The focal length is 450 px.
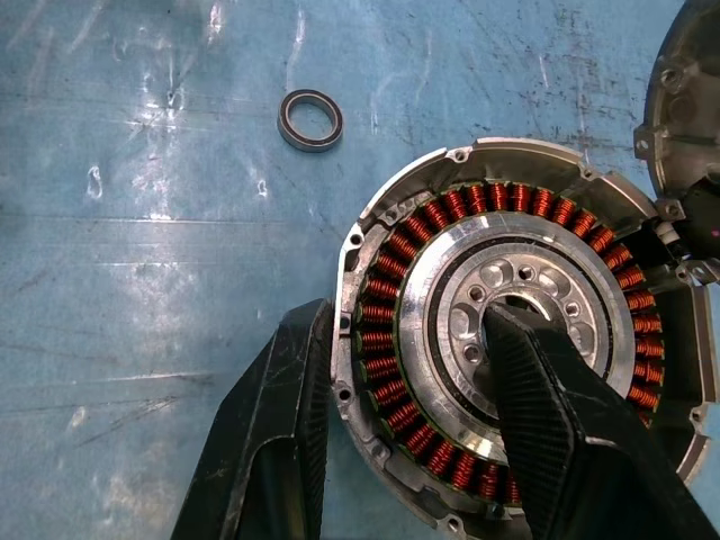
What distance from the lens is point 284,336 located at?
0.267 feet

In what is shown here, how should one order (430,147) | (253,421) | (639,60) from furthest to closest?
1. (639,60)
2. (430,147)
3. (253,421)

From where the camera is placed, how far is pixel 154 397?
108mm

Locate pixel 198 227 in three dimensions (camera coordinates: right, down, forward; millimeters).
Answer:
(-43, -12, 122)

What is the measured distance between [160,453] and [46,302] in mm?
46

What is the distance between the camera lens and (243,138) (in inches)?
5.21

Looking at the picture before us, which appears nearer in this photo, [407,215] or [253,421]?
[253,421]

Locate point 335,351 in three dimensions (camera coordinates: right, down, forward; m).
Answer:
(-0.004, 0.017, 0.095)

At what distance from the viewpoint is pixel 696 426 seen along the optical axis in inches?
3.90

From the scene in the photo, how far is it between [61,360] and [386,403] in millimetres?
77

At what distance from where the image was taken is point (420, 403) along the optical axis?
0.10 metres

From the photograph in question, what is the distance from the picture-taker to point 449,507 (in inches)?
3.68

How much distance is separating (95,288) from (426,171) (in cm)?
8.8

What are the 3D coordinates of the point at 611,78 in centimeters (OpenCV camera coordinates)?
(11.3, -8.6, 19.4)

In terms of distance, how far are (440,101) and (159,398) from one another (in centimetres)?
13.2

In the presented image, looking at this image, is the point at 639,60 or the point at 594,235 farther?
the point at 639,60

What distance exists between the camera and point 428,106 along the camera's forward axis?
0.517 feet

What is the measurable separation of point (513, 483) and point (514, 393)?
0.03 meters

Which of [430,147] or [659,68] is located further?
[430,147]

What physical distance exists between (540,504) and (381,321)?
46mm

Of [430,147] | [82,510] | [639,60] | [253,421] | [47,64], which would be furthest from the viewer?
[639,60]

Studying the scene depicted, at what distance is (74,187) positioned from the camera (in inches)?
4.50

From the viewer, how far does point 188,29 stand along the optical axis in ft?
0.44
